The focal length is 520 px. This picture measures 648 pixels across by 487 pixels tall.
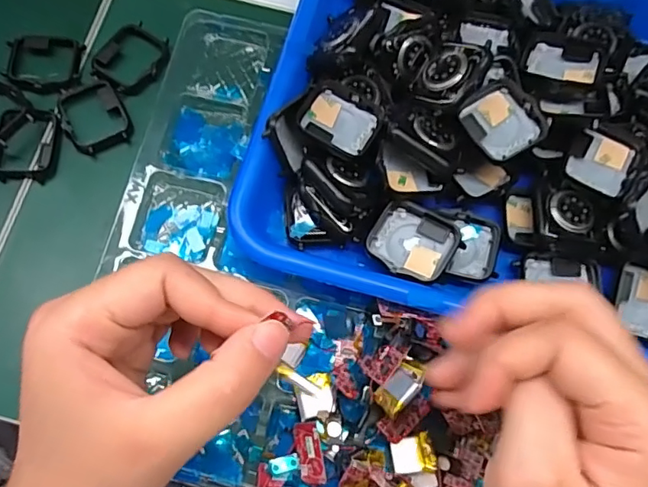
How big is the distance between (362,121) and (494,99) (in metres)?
0.075

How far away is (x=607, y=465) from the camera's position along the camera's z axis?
0.534 ft

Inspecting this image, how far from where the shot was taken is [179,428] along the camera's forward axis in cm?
14.6

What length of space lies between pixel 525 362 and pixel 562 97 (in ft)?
0.645

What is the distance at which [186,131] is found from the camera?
12.47 inches

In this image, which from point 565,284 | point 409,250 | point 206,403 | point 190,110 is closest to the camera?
point 206,403

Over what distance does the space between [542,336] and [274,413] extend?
0.473 feet

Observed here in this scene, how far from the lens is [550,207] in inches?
11.45

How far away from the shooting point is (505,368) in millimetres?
176

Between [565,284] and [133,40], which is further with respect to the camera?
[133,40]

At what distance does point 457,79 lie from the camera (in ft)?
0.962

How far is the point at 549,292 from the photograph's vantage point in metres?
0.190

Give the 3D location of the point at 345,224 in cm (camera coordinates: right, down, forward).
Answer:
(0.9, -0.9, 27.5)

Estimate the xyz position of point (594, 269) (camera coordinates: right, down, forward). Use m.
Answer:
(0.142, 0.015, 0.296)

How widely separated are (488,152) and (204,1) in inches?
8.25

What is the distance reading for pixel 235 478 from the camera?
255mm

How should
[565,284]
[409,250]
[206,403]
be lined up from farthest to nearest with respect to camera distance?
[409,250], [565,284], [206,403]

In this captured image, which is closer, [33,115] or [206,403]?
[206,403]

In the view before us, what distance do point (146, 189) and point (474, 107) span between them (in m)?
0.189

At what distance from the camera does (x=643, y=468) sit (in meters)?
0.159

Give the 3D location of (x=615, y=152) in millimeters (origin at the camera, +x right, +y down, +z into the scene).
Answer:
(157, -48, 308)

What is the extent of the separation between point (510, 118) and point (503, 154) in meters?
0.023
